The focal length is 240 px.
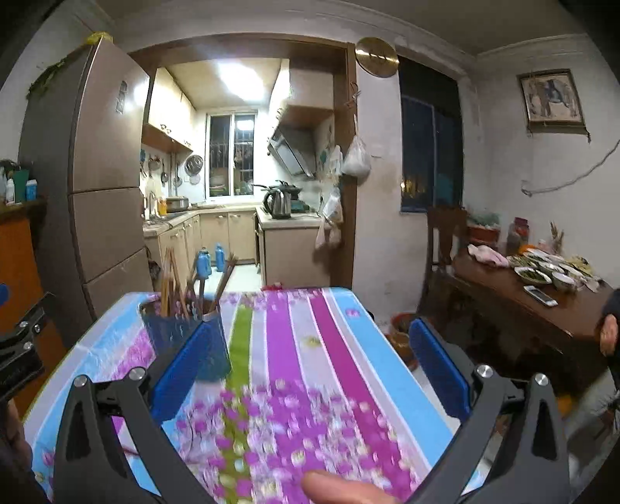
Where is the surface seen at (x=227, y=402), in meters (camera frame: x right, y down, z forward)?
(-0.137, 0.238, 0.319)

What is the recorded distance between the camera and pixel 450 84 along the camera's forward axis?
60.37 inches

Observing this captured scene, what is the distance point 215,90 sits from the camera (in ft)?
7.398

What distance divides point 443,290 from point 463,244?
1.434 ft

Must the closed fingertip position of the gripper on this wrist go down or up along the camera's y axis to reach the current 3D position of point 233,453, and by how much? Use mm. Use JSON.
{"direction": "down", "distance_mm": 231}

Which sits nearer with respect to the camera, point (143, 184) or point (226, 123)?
point (143, 184)

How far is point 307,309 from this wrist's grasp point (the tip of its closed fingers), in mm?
516

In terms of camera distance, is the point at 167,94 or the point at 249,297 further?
the point at 167,94

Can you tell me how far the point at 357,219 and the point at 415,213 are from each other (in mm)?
510

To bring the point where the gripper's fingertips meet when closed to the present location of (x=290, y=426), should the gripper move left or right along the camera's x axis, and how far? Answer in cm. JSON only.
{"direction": "left", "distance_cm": 3.2}

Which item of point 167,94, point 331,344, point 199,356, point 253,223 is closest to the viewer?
point 199,356

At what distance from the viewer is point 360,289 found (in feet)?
5.505

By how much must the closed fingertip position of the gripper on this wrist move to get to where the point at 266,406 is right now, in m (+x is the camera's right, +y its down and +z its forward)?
(-0.072, 0.202, 0.192)

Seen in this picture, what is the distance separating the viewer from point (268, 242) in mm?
1713

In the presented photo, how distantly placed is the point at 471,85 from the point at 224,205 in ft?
11.228

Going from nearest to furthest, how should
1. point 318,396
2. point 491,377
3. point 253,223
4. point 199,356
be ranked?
point 491,377 < point 199,356 < point 318,396 < point 253,223

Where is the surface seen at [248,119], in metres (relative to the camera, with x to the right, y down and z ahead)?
(-0.977, -2.107, 3.147)

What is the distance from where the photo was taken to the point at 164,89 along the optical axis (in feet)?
4.980

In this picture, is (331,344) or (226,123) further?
(226,123)

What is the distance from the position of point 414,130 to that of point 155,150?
9.411ft

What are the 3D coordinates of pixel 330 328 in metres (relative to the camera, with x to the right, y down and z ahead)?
(0.046, 0.170, 0.550)

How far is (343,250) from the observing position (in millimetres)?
1674

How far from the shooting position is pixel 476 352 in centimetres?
121.5

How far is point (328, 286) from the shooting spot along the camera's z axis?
1.957 m

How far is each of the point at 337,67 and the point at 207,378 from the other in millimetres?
1949

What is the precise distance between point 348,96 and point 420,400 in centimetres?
162.1

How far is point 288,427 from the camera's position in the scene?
0.931 ft
